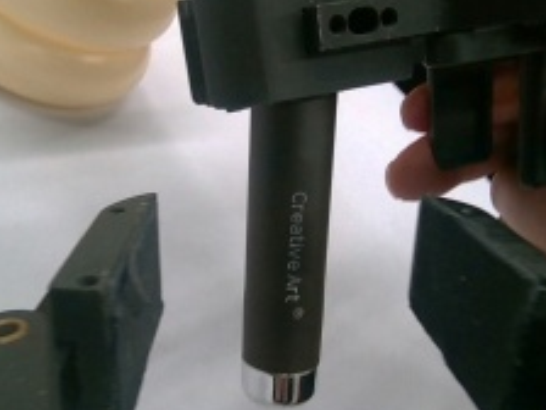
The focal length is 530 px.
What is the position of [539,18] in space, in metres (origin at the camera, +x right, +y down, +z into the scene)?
(0.046, -0.032, 0.096)

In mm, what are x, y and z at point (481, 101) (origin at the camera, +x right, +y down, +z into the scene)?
(57, -28, 152)

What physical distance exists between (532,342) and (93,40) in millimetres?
193

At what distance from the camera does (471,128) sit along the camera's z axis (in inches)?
6.07

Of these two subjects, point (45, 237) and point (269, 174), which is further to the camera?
point (45, 237)

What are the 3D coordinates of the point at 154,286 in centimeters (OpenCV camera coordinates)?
(-2.3, 1.6, 10.1)

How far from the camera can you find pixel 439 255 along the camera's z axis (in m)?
0.103

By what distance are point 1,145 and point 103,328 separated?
0.536ft

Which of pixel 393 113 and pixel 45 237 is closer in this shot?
pixel 45 237

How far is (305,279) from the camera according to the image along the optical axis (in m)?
0.119

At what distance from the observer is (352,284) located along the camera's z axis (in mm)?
282

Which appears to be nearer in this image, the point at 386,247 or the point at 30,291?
the point at 30,291

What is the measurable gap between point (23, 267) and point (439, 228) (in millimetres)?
140

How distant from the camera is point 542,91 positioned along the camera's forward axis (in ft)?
0.405

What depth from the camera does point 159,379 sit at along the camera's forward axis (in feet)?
0.588

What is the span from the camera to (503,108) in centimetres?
15.8

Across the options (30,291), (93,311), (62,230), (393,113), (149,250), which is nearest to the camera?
(93,311)

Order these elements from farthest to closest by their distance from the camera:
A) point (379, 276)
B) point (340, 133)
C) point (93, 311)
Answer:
point (340, 133)
point (379, 276)
point (93, 311)

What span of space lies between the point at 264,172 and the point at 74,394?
0.059 metres

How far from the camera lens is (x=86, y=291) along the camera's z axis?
71 millimetres

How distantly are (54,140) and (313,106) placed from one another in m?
0.155

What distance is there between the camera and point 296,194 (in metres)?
0.114
